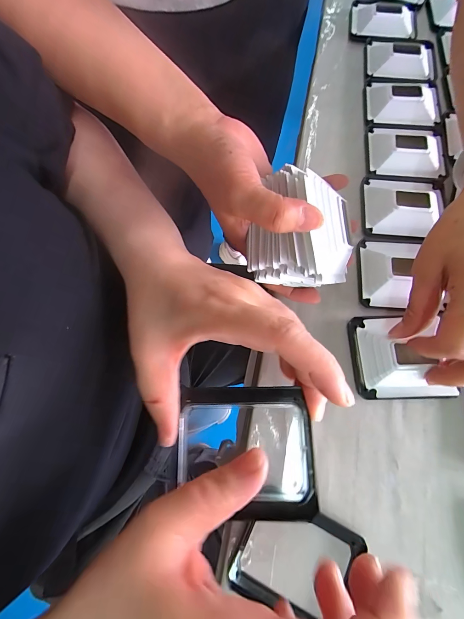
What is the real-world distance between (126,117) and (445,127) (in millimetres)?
342

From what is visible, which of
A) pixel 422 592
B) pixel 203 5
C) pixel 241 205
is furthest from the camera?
pixel 203 5

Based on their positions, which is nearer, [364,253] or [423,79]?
[364,253]

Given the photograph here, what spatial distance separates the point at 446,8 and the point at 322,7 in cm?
16.8

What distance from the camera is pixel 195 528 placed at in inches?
4.76

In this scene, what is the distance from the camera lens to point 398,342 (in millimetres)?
229

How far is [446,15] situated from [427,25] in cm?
2.3

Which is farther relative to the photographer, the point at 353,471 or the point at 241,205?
the point at 353,471

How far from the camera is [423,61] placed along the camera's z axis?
1.114 ft

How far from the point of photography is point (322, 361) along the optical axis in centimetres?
12.5

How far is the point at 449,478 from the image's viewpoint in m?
0.22

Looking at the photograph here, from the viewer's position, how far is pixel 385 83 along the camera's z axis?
1.099 feet

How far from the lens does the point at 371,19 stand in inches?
14.40

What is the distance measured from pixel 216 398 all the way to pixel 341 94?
381mm

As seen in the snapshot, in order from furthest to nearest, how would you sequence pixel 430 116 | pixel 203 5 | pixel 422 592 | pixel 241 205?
pixel 430 116 → pixel 203 5 → pixel 422 592 → pixel 241 205

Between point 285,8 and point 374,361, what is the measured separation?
39.5cm

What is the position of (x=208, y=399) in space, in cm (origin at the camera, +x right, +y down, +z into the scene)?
(-1.4, 5.4, 17.2)

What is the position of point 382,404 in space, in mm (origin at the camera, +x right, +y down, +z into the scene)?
(120, 75, 230)

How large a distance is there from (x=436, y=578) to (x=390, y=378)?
5.30 inches

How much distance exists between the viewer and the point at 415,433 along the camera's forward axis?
0.23 meters

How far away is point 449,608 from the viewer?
19.3 cm

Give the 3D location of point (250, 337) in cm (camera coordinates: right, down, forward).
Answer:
(0.9, 1.3, 13.5)
